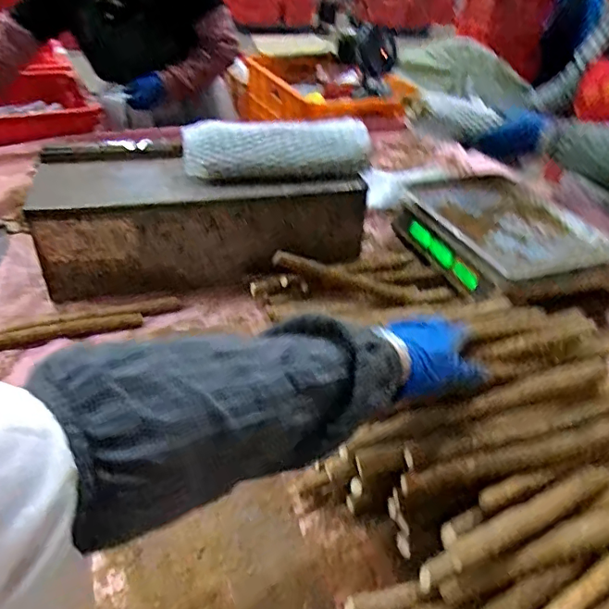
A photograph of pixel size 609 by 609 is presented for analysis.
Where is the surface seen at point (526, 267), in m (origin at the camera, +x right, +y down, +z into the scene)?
(0.330, -0.054, 0.773)

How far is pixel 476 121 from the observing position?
38.76 inches

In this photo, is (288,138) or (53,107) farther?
(53,107)

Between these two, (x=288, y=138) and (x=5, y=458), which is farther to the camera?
(x=288, y=138)

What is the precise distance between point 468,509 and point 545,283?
43.8 cm

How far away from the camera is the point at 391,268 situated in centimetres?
88.2

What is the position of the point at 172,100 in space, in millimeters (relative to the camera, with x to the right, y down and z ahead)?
(-321, -496, 1265)

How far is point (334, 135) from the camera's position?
2.659 ft

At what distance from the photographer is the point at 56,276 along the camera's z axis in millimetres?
779

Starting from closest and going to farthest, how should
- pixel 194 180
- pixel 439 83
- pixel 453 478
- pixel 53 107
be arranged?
1. pixel 453 478
2. pixel 194 180
3. pixel 53 107
4. pixel 439 83

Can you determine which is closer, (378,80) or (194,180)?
(194,180)

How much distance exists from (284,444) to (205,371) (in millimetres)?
82

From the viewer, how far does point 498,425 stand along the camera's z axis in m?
0.523

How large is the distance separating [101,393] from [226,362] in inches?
3.17

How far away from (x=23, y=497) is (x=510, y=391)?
472 millimetres

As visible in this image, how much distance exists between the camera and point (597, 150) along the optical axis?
90.6 centimetres

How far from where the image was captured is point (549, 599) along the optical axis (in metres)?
0.457

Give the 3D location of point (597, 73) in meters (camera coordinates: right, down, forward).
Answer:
(0.563, -0.444, 1.000)

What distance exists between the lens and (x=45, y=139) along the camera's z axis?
44.40 inches

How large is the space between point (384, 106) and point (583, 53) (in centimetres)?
46.3

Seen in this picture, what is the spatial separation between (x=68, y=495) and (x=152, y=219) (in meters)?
0.599

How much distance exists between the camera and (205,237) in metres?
0.838

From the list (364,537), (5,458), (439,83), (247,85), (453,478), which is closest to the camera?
(5,458)
